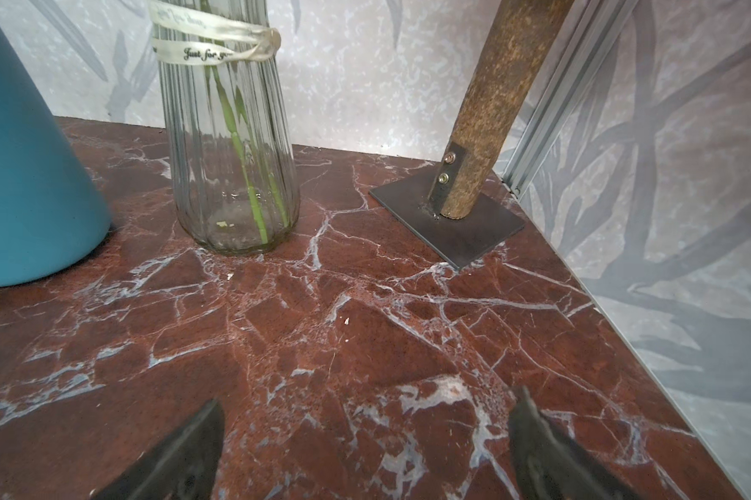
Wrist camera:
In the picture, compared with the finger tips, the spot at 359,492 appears lower.
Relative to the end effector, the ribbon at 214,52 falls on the left.
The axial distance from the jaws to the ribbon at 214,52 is 126 mm.
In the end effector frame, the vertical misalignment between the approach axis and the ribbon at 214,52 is 108 mm up.
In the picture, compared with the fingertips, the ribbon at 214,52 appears higher.
